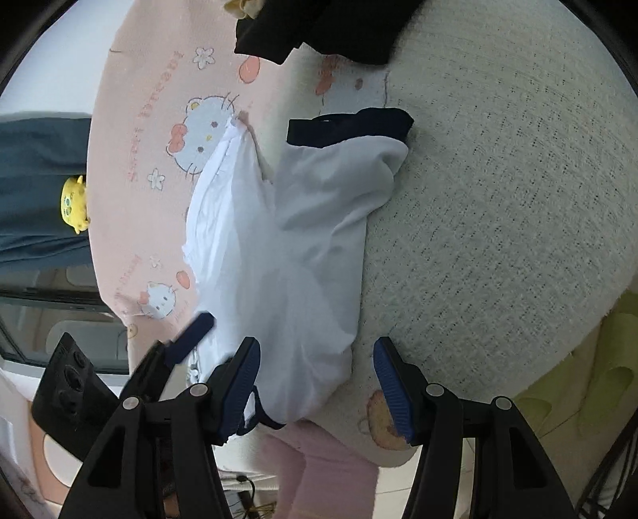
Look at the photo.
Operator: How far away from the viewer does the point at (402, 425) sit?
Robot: 6.9 centimetres
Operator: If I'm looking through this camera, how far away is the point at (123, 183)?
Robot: 45.4 centimetres
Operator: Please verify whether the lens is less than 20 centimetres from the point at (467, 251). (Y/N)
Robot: Y
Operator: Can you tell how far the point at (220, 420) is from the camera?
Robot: 6.3 centimetres
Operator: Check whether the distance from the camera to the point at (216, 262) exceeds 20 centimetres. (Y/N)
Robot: Y
